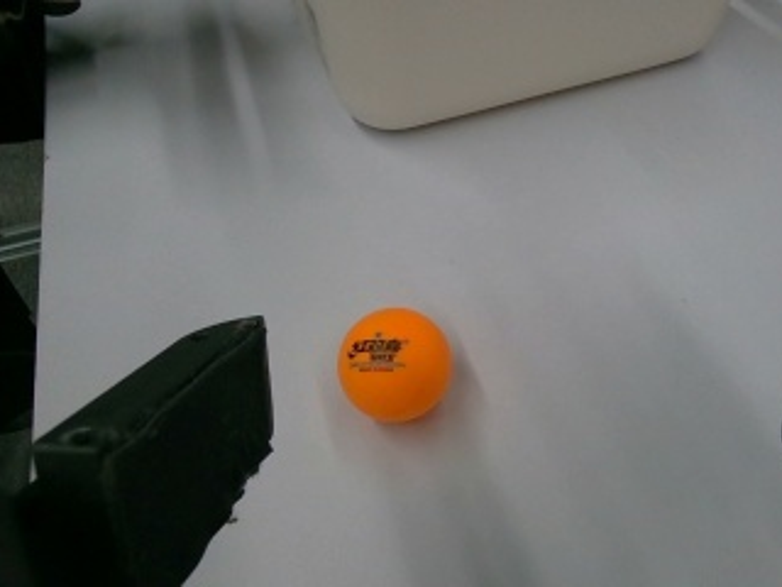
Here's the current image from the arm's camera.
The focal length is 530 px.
distance camera to the orange ball ... 0.173m
width of the orange ball ... 0.038m
